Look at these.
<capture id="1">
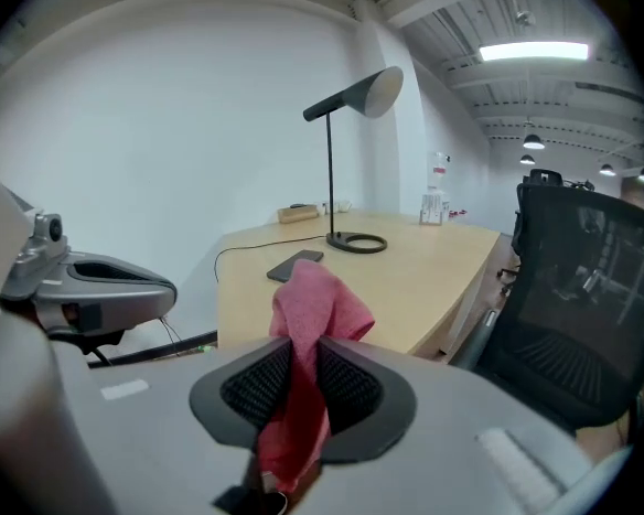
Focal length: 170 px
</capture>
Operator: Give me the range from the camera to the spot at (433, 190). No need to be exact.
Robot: 169 centimetres
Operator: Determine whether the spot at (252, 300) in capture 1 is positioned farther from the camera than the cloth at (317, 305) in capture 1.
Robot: Yes
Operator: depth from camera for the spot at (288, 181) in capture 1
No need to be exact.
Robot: 106 centimetres
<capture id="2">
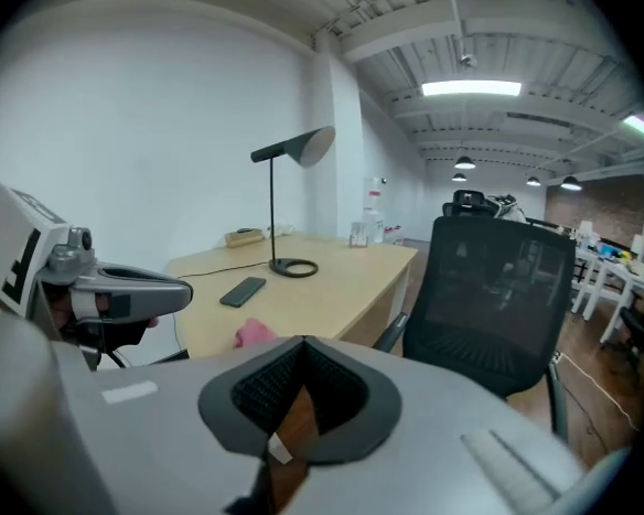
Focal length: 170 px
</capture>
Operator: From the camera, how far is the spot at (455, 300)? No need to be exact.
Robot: 44 centimetres
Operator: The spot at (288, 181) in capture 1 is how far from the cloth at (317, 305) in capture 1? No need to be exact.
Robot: 113 centimetres
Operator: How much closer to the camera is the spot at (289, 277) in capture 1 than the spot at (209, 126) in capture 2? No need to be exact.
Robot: 41 centimetres
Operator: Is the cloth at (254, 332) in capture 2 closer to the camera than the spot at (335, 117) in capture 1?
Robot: Yes
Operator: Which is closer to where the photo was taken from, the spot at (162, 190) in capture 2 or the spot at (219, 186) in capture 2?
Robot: The spot at (162, 190) in capture 2
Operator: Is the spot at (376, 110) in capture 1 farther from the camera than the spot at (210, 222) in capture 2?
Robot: No
